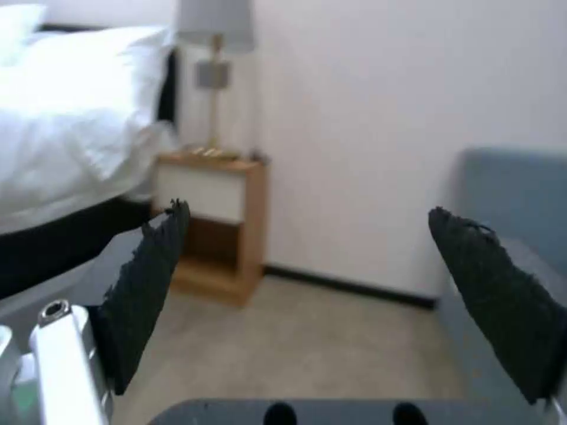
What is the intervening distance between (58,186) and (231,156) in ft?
1.874

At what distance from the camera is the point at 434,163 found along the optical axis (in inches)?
47.85

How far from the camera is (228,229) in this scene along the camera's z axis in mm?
1397

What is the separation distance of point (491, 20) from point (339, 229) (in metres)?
0.861

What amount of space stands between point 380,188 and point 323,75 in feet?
1.493

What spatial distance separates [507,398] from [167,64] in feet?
5.033

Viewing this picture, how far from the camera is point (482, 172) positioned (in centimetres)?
105.1

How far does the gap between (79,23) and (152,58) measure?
1.776ft

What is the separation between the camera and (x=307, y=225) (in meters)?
1.369

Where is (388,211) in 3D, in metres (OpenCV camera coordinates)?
(0.465, -0.007, 1.281)

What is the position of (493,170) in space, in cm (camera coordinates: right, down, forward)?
(76.4, -11.6, 104.1)

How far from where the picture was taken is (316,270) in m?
1.383

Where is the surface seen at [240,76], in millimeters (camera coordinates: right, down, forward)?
(-206, -488, 1362)

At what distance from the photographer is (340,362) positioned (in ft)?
3.125

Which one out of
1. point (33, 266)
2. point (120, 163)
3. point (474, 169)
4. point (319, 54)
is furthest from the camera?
point (319, 54)

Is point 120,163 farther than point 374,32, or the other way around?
point 374,32

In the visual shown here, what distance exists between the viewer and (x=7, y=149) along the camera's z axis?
0.660 m

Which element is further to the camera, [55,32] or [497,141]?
[55,32]

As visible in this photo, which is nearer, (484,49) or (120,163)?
(120,163)

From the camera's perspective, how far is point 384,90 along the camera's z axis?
122.8 cm

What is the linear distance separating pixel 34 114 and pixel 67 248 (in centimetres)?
28.6

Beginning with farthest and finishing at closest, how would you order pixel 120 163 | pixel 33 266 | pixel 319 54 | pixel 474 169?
1. pixel 319 54
2. pixel 474 169
3. pixel 120 163
4. pixel 33 266

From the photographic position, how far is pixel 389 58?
1209 millimetres
